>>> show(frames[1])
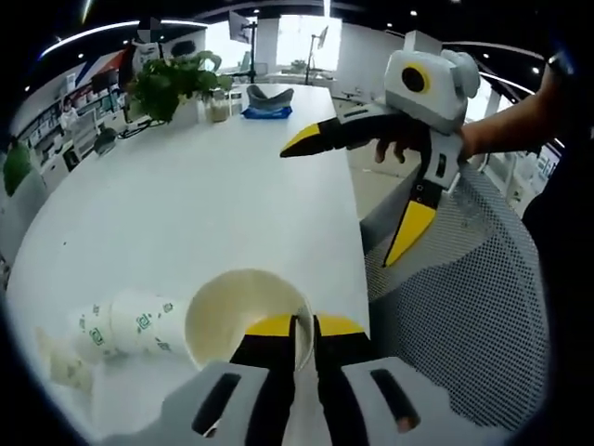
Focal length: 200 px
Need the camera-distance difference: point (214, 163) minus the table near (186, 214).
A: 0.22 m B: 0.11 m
B
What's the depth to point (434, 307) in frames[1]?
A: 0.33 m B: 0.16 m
B
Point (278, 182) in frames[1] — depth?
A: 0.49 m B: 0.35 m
B
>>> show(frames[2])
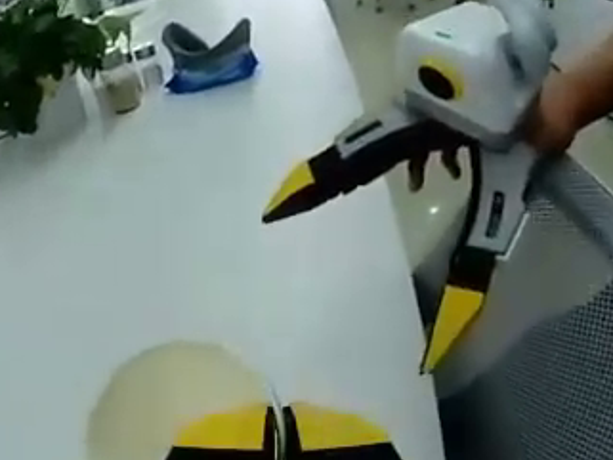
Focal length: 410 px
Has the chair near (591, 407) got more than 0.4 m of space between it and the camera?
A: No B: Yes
A
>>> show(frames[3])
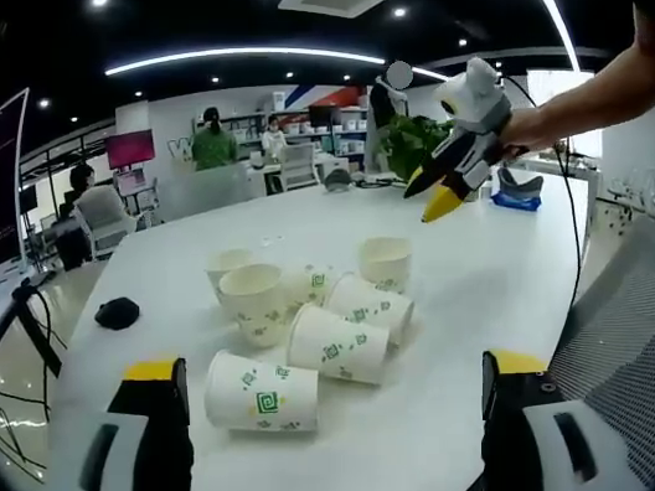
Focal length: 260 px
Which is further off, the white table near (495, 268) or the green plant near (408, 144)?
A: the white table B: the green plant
B
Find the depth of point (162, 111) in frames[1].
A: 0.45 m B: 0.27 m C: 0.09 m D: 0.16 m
A
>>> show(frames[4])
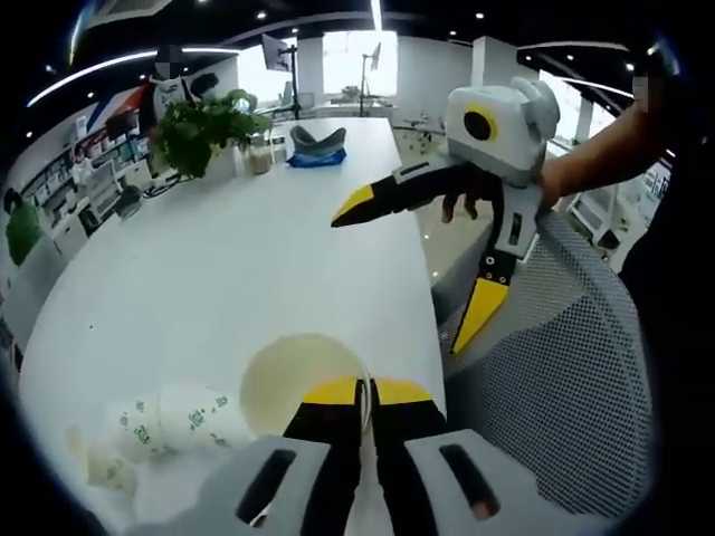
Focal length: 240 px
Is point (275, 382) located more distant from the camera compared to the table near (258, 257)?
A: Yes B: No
B
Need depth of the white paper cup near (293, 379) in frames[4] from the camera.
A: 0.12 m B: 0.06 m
A
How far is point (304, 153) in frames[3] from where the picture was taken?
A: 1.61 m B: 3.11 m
B
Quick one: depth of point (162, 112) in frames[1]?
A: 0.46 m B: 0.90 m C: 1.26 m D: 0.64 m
A
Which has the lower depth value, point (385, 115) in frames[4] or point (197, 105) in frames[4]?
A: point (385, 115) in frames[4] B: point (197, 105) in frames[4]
B
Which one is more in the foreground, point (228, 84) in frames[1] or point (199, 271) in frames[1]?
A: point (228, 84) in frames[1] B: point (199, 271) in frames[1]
B
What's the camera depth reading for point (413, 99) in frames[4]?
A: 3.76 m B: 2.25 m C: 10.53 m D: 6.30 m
A
